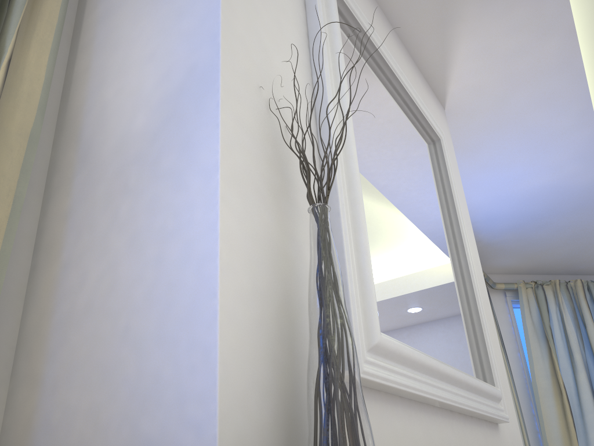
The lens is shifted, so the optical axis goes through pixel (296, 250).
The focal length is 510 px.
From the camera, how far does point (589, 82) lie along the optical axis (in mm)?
2422

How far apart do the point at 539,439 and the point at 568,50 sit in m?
2.42

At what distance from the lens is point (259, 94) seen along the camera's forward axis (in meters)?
0.75

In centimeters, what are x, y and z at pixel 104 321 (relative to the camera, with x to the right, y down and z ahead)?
(-24, 9, 64)

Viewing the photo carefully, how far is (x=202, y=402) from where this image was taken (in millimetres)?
506

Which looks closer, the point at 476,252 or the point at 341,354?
the point at 341,354

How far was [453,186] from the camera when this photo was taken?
5.14 ft

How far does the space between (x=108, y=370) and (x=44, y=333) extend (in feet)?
0.54

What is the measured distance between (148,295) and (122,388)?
108 mm

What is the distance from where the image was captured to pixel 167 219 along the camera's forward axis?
636 millimetres

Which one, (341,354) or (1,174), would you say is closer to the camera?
(341,354)

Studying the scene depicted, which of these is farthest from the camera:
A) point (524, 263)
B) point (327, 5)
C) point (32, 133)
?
point (524, 263)

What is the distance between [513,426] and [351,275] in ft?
3.34

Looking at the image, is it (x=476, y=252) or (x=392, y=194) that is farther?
(x=476, y=252)

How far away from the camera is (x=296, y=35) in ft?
3.09

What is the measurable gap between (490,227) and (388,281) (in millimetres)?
2299

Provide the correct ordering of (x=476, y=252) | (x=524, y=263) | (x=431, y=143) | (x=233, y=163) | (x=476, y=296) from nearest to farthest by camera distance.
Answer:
1. (x=233, y=163)
2. (x=476, y=296)
3. (x=431, y=143)
4. (x=476, y=252)
5. (x=524, y=263)

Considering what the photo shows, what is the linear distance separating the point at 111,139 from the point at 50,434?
0.42 metres

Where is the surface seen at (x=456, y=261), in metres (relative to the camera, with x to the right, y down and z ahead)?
(0.44, 0.03, 1.44)

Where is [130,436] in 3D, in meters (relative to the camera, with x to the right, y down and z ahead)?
(-0.18, 0.20, 0.55)

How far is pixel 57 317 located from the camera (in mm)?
701

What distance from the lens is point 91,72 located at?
898 mm

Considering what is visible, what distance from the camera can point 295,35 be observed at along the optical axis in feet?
3.08
